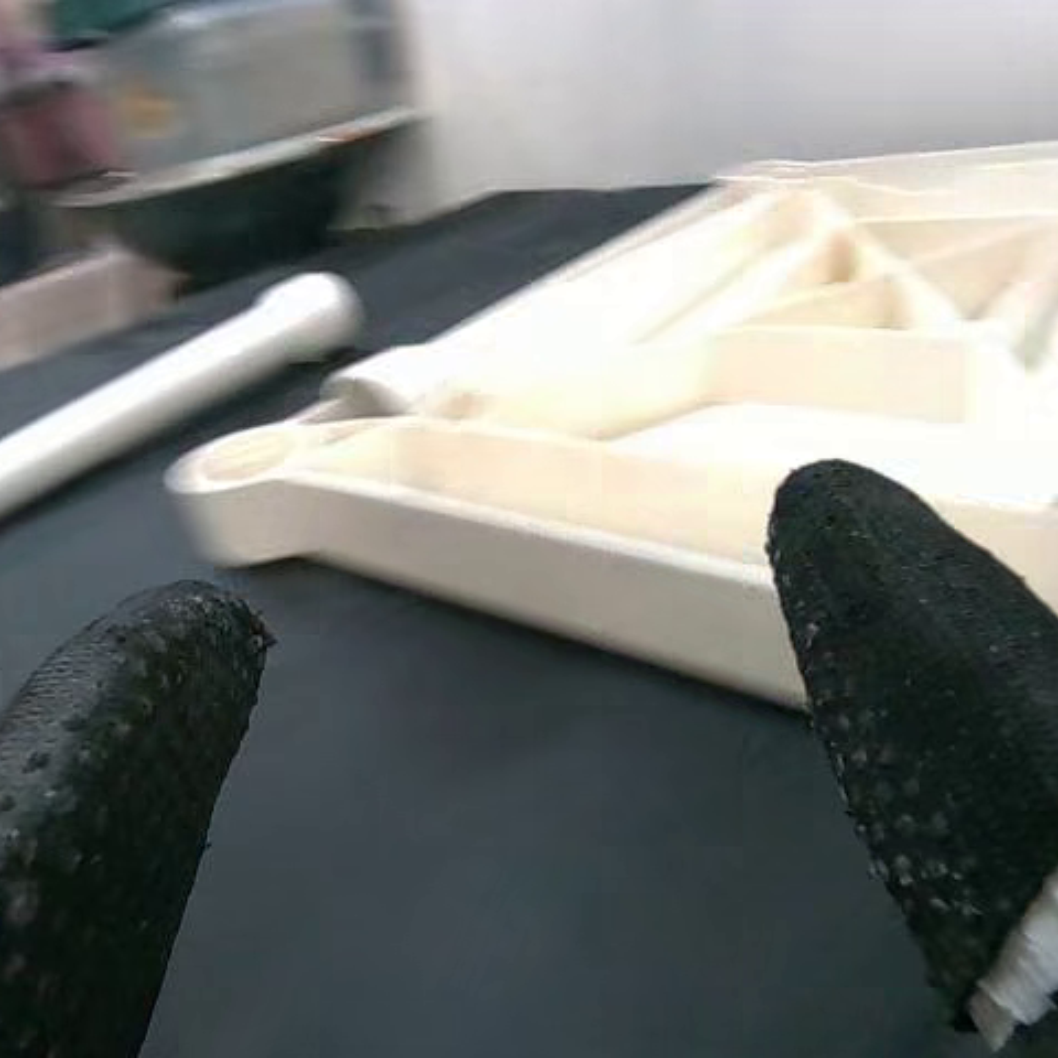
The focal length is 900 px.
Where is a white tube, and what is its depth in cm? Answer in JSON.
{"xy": [300, 318], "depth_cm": 53.9}
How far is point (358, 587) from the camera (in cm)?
31.6
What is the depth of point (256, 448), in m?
0.36
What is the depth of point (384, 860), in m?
0.21
